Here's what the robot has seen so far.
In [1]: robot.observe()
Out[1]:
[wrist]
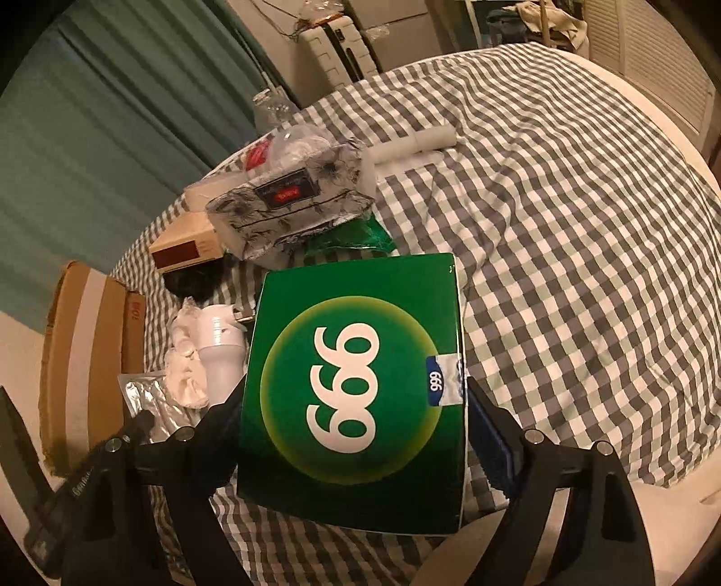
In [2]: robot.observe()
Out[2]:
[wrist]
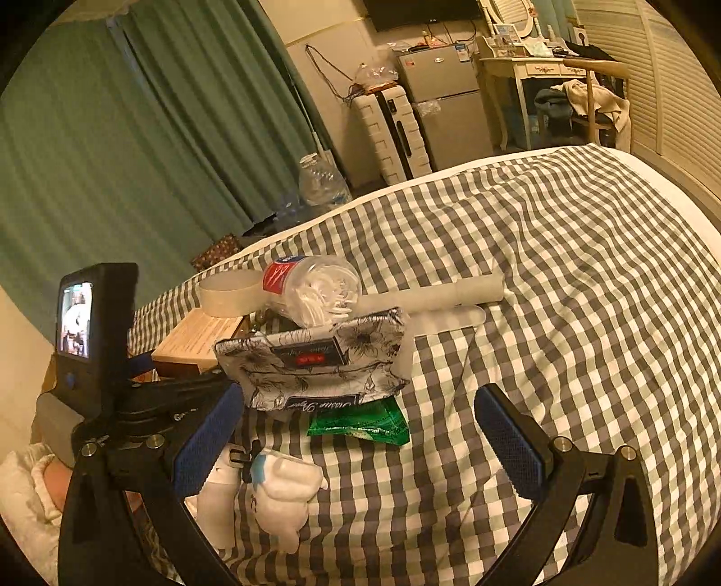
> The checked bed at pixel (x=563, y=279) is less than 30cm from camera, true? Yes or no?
Yes
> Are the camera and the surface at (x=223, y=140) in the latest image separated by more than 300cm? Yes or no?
No
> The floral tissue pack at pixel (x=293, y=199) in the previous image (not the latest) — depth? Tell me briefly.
Roughly 17.0cm from the viewpoint.
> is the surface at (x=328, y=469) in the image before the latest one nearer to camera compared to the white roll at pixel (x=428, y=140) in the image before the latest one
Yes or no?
Yes
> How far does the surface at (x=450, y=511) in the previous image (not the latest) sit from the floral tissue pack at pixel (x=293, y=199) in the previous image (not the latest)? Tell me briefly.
I'd say 18.3cm.
